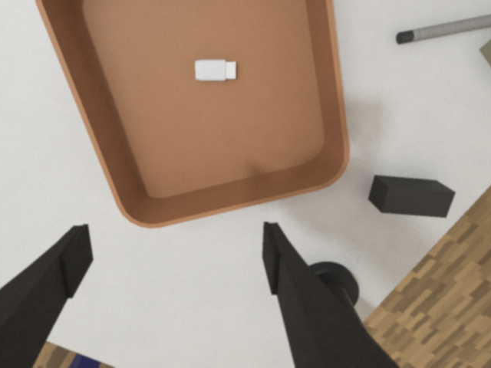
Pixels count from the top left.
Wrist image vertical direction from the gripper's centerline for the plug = Up.
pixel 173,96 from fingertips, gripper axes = Left 28 millimetres, up 15 millimetres, forward 290 millimetres.
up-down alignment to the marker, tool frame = Up 85 millimetres.
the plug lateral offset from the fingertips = Right 18 millimetres.
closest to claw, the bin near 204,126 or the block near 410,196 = The bin.
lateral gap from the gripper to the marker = Right 265 millimetres.
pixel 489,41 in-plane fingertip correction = Right 309 millimetres, up 71 millimetres.
